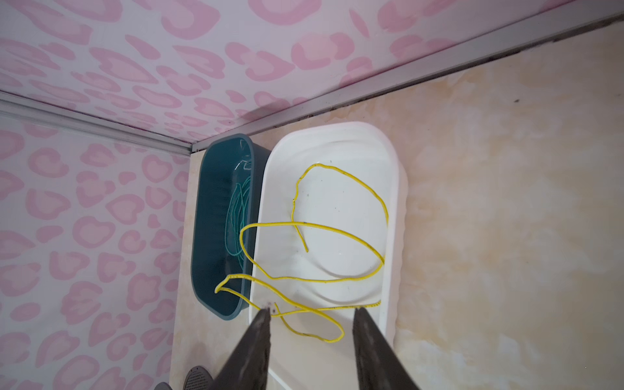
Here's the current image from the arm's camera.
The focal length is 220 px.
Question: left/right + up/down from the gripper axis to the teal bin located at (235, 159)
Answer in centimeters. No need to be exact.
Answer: 13 centimeters to the left, then 4 centimeters down

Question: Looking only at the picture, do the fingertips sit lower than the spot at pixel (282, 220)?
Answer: Yes

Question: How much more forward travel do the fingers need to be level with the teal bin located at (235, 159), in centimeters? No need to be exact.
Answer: 33 centimeters

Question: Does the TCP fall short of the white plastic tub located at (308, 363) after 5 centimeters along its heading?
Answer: Yes

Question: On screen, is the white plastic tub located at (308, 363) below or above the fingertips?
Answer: Below

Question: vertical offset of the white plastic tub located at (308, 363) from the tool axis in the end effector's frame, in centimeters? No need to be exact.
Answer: 18 centimeters down

